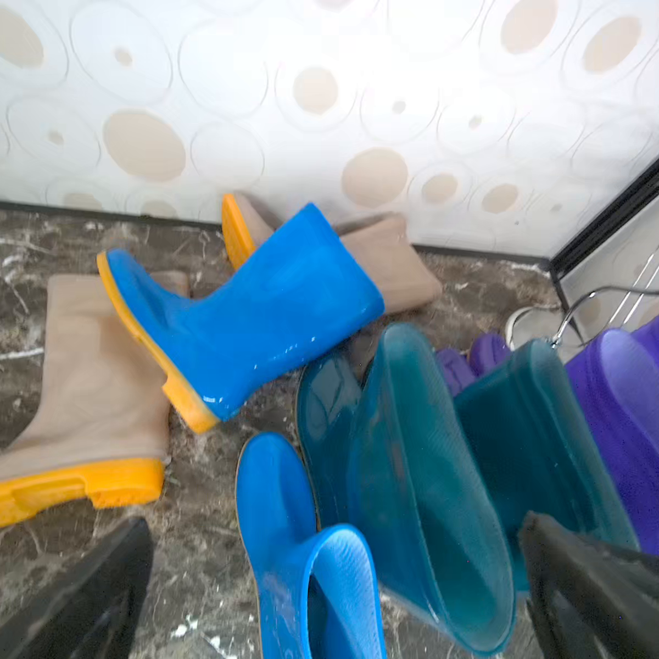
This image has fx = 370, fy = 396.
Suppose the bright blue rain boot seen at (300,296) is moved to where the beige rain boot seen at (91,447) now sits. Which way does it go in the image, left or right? Left.
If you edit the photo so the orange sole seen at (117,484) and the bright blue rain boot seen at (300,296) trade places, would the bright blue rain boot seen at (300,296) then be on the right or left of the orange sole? Left.
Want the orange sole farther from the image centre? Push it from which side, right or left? Right.
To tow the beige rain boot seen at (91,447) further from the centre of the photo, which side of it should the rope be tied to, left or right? Left.
